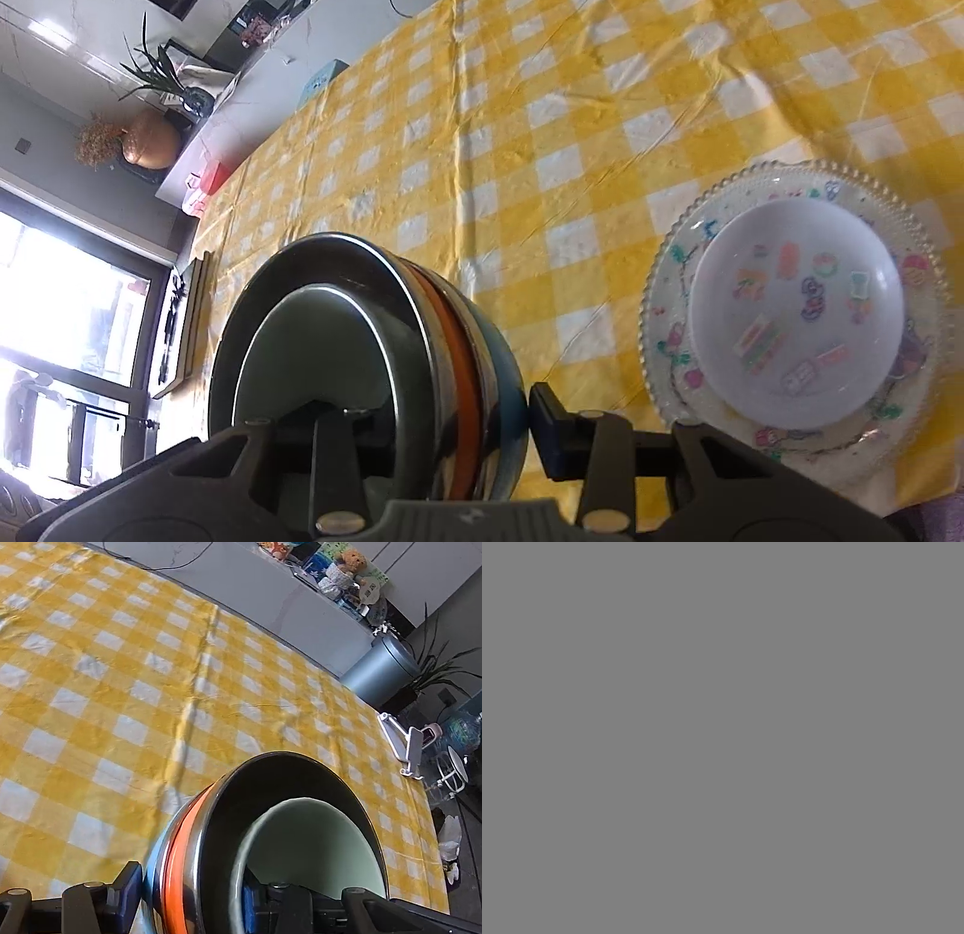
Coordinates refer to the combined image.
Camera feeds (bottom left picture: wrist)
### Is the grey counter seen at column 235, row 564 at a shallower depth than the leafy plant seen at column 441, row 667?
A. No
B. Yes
B. Yes

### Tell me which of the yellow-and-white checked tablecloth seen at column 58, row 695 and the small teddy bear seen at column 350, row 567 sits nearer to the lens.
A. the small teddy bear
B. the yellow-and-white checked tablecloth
B. the yellow-and-white checked tablecloth

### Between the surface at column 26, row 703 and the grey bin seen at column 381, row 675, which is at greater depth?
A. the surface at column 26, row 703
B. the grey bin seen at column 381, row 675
B. the grey bin seen at column 381, row 675

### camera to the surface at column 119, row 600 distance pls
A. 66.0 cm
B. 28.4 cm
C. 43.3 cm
C. 43.3 cm

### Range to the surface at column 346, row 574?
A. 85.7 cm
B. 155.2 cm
B. 155.2 cm

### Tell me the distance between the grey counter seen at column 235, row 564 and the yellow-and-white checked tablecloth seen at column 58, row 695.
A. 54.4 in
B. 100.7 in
A. 54.4 in

